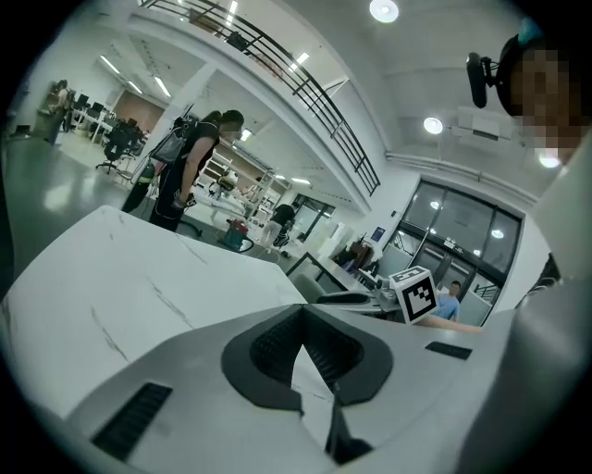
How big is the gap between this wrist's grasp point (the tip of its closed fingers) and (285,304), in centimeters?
34.5

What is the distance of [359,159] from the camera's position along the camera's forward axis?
11.768 feet

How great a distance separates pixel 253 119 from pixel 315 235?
13.476 feet

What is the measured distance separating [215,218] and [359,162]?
4087 millimetres

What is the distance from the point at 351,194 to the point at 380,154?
207.7 centimetres

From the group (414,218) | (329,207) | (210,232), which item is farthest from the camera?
(329,207)

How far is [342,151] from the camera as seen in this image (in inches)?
124.71

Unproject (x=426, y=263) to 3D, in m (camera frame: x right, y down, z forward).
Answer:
(3.446, 0.732, 2.975)

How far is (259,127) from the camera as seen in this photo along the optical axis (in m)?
3.117

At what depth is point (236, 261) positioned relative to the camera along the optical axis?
1.544 feet

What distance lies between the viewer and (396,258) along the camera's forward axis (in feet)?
11.806

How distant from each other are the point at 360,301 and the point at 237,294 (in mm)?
287

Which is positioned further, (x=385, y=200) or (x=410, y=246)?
(x=385, y=200)

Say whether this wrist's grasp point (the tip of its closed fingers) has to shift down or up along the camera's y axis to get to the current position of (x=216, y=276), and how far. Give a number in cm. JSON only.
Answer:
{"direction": "down", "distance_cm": 5.4}

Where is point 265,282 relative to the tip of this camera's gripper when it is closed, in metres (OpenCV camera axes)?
(-0.125, 0.107, 0.351)

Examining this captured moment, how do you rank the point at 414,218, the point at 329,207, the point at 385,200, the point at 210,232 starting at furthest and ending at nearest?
the point at 329,207, the point at 385,200, the point at 414,218, the point at 210,232

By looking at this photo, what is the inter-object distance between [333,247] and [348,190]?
1.816 meters

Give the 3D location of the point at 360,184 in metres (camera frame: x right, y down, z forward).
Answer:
(1.757, -1.489, 3.715)

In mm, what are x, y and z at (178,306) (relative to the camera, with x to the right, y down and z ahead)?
(-216, 127, 190)

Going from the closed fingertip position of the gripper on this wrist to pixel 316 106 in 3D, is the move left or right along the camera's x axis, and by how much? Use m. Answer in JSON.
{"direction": "right", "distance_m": 0.370}

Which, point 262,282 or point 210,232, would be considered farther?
point 210,232

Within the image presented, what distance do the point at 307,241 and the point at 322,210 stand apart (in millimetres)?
1425

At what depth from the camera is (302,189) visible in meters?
5.769

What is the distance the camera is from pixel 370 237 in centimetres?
409.1

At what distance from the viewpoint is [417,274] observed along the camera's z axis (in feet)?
0.568

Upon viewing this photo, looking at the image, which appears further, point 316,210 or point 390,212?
point 316,210

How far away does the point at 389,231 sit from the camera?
12.315 feet
